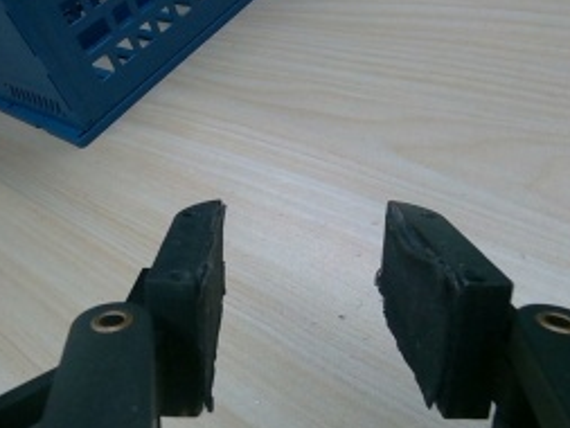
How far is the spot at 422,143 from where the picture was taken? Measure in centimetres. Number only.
22.8
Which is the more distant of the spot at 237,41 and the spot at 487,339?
spot at 237,41
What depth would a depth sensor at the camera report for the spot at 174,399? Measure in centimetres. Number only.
7.5
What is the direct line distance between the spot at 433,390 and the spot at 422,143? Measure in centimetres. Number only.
16.5
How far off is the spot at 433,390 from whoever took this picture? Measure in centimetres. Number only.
7.9
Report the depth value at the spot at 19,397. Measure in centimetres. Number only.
6.2
